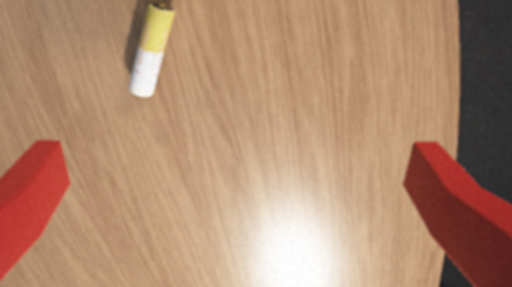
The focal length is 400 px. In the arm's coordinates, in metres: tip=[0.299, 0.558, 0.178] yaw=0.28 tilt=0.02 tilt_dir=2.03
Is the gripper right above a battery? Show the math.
Battery: at (150, 49)
Where the gripper would land: (237, 40)
Error right in the picture: about -0.046 m
Error up in the picture: about 0.000 m
Picture right, in the arm's axes = (cos(yaw), sin(yaw)) = (cos(0.28), sin(0.28)) = (0.961, 0.276)
Picture up, in the arm's axes = (-sin(yaw), cos(yaw)) = (-0.276, 0.961)
Move = error right * picture right + error up * picture up = -0.046 * (0.961, 0.276) + 0.000 * (-0.276, 0.961) = (-0.044, -0.013) m
Target = tip + move = (0.299, 0.558) + (-0.044, -0.013) = (0.255, 0.545) m
Distance to move = sqrt((-0.044)^2 + (-0.013)^2) = 0.046 m
Lined up (within 0.02 m)? 0.046 >= 0.02, so no
